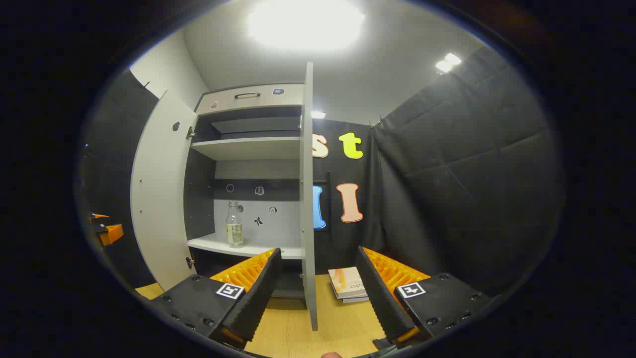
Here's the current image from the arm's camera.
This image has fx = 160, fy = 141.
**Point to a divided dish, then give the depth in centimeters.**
I can't tell, because I don't see any divided dish.

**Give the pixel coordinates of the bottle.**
(x=234, y=224)

